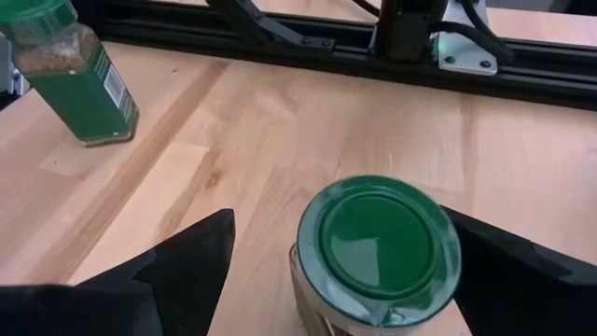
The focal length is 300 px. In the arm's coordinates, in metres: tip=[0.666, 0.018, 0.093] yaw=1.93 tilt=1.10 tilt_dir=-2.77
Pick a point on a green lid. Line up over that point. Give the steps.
Green lid: at (34, 19)
Where the gripper would land: (329, 219)
Error right in the image ≈ -0.167 m
Error up in the image ≈ 0.125 m
Image right, in the arm's axes = (cos(yaw), sin(yaw)) = (cos(1.93), sin(1.93)) = (-0.352, 0.936)
Image up, in the arm's axes = (-sin(yaw), cos(yaw)) = (-0.936, -0.352)
Move = error right × image right + error up × image up = -0.167 × (-0.352, 0.936) + 0.125 × (-0.936, -0.352) = (-0.058, -0.200) m
Target = tip + move = (0.666, 0.018) + (-0.058, -0.200) = (0.608, -0.182) m
Length of the move = √((-0.058)² + (-0.200)²) = 0.208 m
Lined up already (within 0.02 m)? 0.208 ≥ 0.02, so no
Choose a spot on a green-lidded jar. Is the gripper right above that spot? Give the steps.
Green-lidded jar: at (62, 62)
Where the gripper would land: (329, 219)
Error right in the image ≈ -0.166 m
Error up in the image ≈ 0.124 m
Image right, in the arm's axes = (cos(yaw), sin(yaw)) = (cos(1.93), sin(1.93)) = (-0.352, 0.936)
Image up, in the arm's axes = (-sin(yaw), cos(yaw)) = (-0.936, -0.352)
Move = error right × image right + error up × image up = -0.166 × (-0.352, 0.936) + 0.124 × (-0.936, -0.352) = (-0.058, -0.199) m
Target = tip + move = (0.666, 0.018) + (-0.058, -0.199) = (0.608, -0.181) m
Length of the move = √((-0.058)² + (-0.199)²) = 0.207 m
Lined up (within 0.02 m)? 0.207 ≥ 0.02, so no
